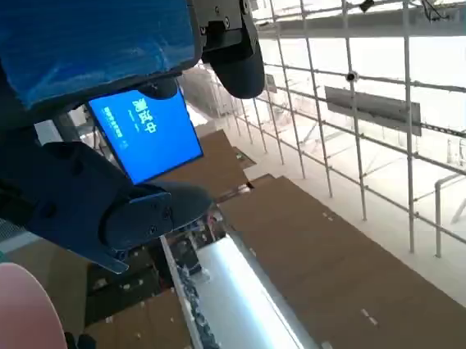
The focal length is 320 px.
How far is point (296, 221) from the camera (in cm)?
312.5
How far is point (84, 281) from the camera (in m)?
2.914
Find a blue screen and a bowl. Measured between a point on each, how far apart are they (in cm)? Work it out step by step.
Blue screen: at (146, 131), depth ≈ 134.6 cm
Bowl: at (6, 313), depth ≈ 36.0 cm
Difference in the image plane ≈ 27.6 cm
Depth difference = 134.6 − 36.0 = 98.6 cm
Total distance = √(difference in the image plane² + depth difference²) = √(27.6² + 98.6²) = 102.4 cm
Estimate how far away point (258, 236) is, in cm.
308.0
